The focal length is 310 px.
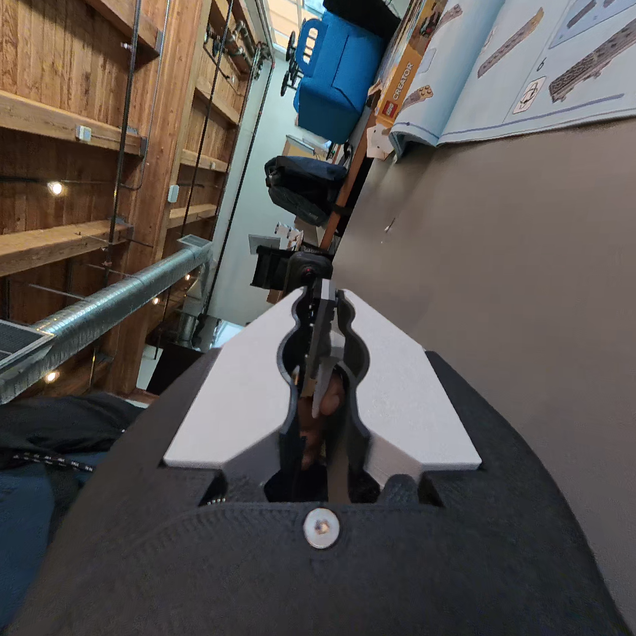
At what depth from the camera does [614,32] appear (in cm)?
12.4

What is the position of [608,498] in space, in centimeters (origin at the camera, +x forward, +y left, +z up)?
(7.7, -7.5, -4.6)

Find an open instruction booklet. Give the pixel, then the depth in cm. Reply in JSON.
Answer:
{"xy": [550, 51], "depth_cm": 16.1}

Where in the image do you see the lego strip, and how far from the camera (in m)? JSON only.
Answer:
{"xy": [321, 332], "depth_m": 0.147}

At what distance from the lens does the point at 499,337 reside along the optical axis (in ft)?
0.43

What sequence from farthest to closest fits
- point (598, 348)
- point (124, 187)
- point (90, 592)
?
point (124, 187), point (598, 348), point (90, 592)

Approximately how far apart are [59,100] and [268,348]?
4548 mm

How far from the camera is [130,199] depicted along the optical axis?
15.130 ft

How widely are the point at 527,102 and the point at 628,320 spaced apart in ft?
0.48

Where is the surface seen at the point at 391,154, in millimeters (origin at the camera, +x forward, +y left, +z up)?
(452, -110, 243)

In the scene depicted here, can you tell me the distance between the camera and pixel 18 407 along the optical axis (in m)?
0.34

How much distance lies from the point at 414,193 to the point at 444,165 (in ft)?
0.16

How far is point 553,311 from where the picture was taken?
0.360 feet

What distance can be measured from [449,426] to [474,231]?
14.1 cm

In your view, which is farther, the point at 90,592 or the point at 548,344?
the point at 548,344

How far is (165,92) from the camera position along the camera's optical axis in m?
4.11

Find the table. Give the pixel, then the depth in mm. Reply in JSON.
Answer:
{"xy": [531, 308], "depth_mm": 120}

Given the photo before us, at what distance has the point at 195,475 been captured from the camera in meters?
0.06

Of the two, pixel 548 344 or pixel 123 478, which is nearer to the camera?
pixel 123 478

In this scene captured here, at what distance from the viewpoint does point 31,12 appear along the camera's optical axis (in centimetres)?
259.1
